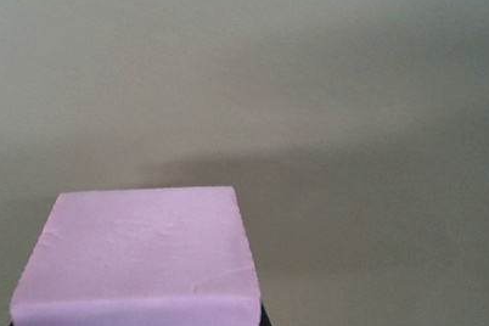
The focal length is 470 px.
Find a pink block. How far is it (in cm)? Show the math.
Location: (136, 301)
Opposite edges: (11, 311), (259, 311)
Size in the image = 259 − 11 = 248 px
Real size ≈ 6.1 cm
Depth = focal length × real size / size in the image = 470 × 6.1 / 248 = 11.6 cm
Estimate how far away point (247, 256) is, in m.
0.13
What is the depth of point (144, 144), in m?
0.22
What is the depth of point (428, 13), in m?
0.21
